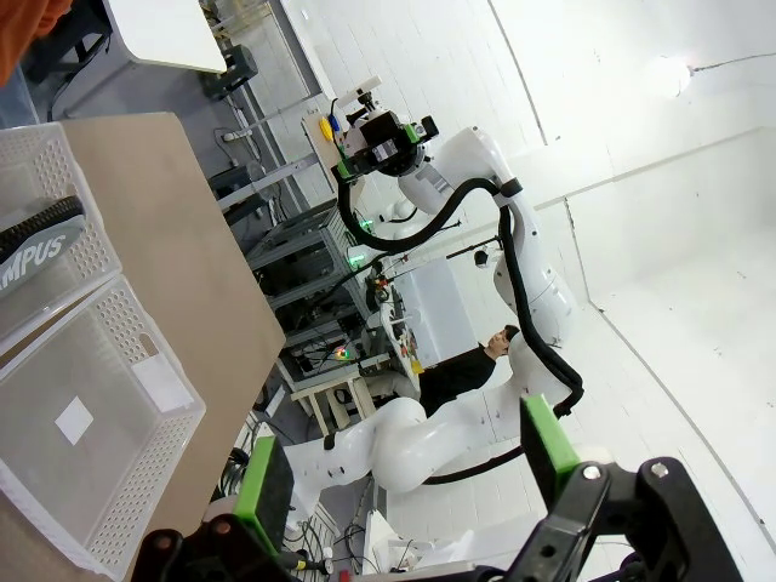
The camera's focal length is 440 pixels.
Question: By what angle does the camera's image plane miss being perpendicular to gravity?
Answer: 79°

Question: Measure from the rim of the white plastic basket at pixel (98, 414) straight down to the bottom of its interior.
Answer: 69 mm

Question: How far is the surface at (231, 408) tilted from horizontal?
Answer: 0°

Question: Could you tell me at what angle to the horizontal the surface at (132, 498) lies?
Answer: 83°

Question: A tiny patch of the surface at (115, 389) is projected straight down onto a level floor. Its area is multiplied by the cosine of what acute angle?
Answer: 2°

